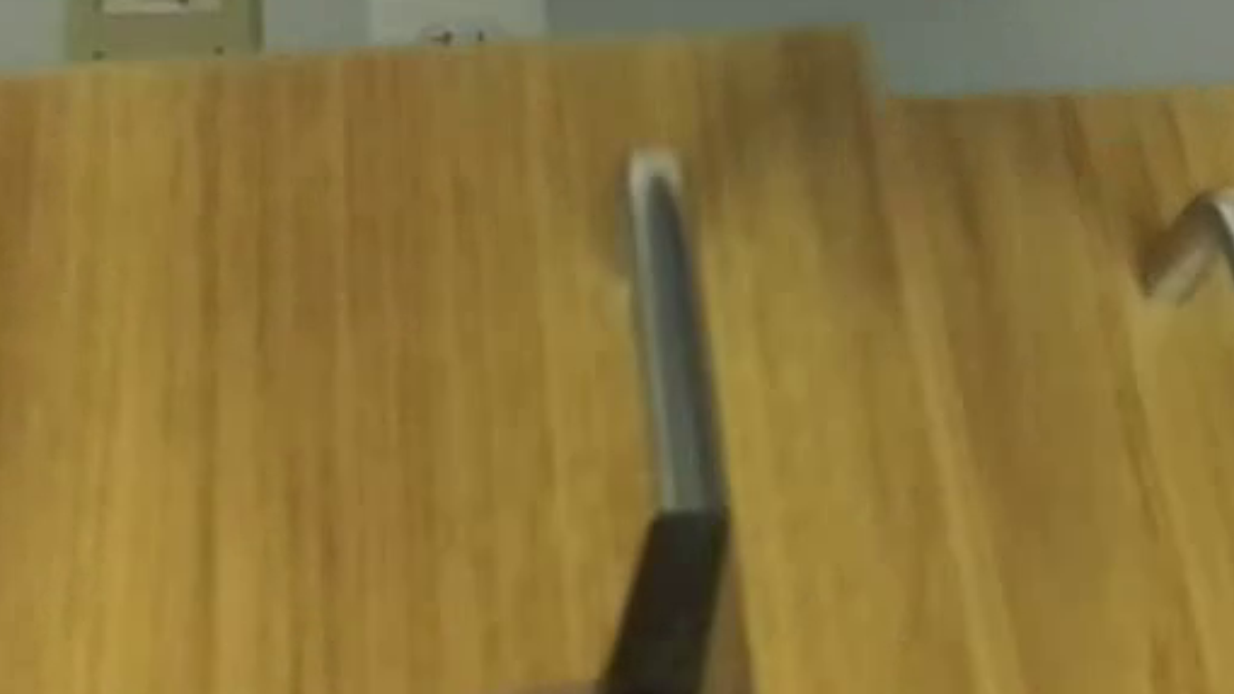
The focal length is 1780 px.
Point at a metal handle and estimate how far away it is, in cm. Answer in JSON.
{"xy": [1218, 233], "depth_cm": 23.5}
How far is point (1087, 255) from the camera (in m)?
0.26
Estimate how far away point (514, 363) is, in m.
0.24
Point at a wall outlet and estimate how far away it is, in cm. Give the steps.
Pixel: (131, 15)
Edge pixels: (67, 21), (260, 12)
Apparent span = sqrt((260 - 67)**2 + (21 - 12)**2) = 193 px
Real span ~ 6.9 cm
Distance from the camera = focal length * real span / apparent span = 1780 * 6.9 / 193 = 63.6 cm
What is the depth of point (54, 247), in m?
0.23
